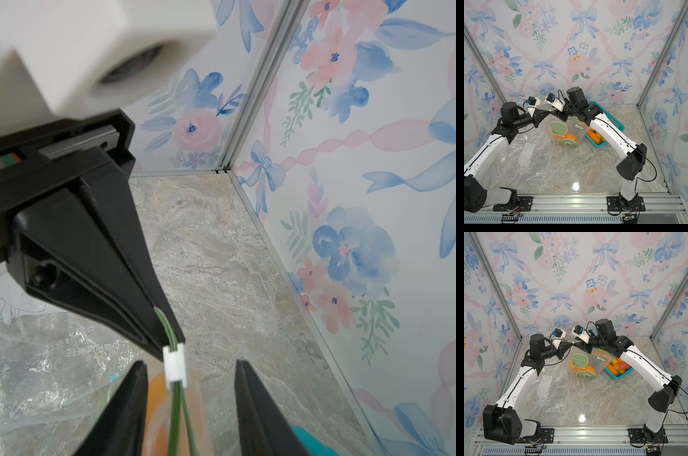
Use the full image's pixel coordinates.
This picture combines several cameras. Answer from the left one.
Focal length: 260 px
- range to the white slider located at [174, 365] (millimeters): 93
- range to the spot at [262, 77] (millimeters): 597
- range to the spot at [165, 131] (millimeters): 628
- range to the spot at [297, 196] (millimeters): 591
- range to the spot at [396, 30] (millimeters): 407
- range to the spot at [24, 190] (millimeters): 77
